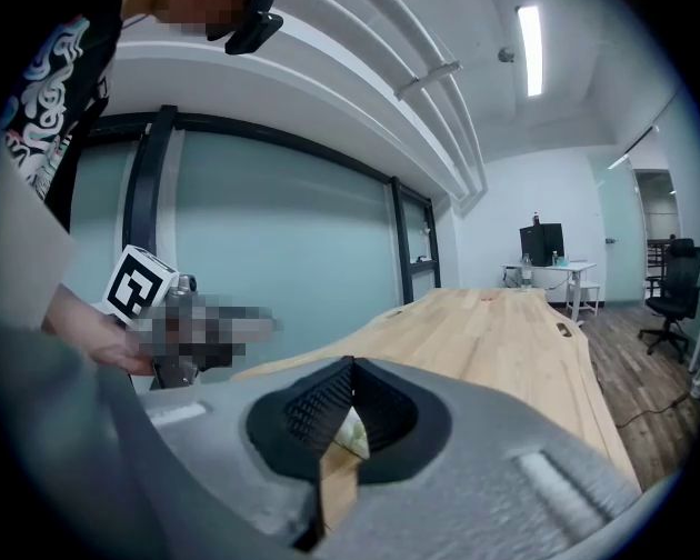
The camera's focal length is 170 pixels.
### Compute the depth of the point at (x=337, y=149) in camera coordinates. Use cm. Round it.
Its depth is about 97 cm.

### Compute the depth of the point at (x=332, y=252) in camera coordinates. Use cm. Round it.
Its depth is about 106 cm.

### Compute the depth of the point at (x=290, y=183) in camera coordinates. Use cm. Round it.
Its depth is about 85 cm.

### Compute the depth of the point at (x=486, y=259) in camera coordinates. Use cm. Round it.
Its depth is about 239 cm.

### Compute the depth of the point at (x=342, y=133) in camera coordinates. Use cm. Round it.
Its depth is about 82 cm.

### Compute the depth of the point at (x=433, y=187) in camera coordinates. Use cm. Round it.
Its depth is about 164 cm.

